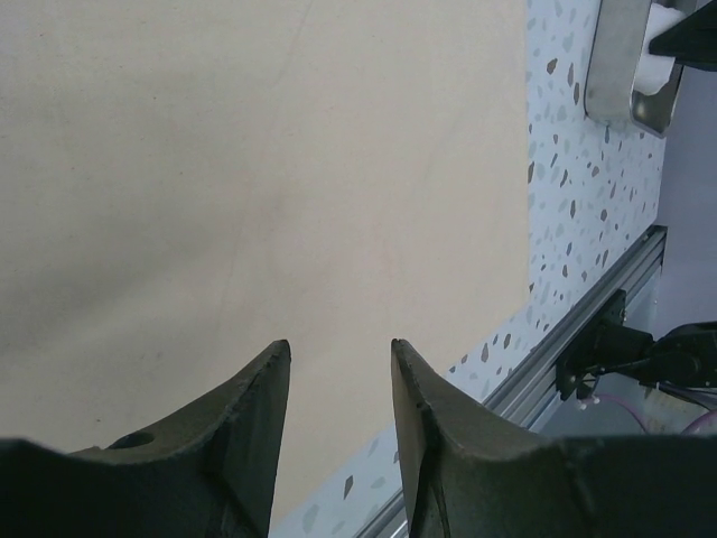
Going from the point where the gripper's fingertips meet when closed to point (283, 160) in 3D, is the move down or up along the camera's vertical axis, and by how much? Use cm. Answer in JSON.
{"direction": "up", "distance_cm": 8.0}

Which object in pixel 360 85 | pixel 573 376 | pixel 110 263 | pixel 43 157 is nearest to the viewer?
pixel 43 157

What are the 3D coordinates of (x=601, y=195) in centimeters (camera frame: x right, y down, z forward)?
(28.3, -9.3, 52.2)

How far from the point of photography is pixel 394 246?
0.285 meters

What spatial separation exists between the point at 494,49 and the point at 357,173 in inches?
6.14

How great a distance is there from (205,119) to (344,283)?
11.9 centimetres

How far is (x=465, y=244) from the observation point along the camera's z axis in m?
0.342

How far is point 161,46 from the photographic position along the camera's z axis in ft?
0.550

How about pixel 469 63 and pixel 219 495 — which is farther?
pixel 469 63

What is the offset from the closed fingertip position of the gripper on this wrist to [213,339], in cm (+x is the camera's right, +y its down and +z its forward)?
(-6.6, 0.8, 6.3)

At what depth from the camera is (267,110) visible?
8.02 inches

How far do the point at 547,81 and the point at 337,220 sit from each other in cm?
25.7

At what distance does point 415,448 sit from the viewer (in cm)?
8.7

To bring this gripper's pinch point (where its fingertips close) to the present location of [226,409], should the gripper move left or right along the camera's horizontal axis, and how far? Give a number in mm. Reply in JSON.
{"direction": "left", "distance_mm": 19}

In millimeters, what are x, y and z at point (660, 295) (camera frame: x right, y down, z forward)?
(544, 42, 797)

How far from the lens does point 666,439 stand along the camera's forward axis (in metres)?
0.034

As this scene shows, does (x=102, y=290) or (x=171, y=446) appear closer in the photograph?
(x=171, y=446)

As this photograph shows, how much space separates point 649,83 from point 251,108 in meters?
0.411

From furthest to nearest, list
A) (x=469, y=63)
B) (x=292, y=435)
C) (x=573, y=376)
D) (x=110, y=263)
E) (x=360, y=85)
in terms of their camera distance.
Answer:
(x=573, y=376), (x=469, y=63), (x=292, y=435), (x=360, y=85), (x=110, y=263)

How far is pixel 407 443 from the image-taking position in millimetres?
100

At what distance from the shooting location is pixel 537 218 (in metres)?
0.421

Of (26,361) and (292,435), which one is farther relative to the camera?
(292,435)

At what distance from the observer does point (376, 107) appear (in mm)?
249

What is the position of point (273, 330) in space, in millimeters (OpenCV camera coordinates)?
(-49, 31, 235)

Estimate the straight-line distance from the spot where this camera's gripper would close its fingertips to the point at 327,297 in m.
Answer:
0.109

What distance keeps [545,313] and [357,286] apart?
0.297 meters

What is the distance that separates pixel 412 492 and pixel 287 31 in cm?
19.9
